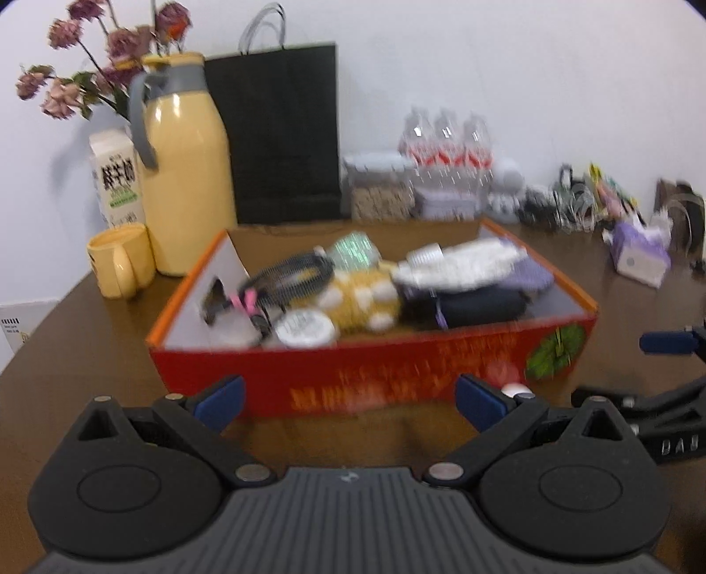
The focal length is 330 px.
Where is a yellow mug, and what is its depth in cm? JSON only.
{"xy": [121, 256], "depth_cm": 33.3}
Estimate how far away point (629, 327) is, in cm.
30.2
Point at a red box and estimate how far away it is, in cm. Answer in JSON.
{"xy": [361, 373], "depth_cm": 19.8}
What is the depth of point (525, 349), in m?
0.21
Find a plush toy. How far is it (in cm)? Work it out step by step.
Location: (361, 300)
Edge pixels: (307, 301), (399, 299)
Size in the image = sqrt((399 - 307)**2 + (301 - 299)**2) = 92 px
Physical size ~ 8.1 cm
Depth = focal length * physical size / size in the image = 330 * 8.1 / 92 = 29.1 cm
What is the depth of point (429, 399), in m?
0.22
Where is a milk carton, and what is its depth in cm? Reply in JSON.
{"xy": [114, 162], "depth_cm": 40.0}
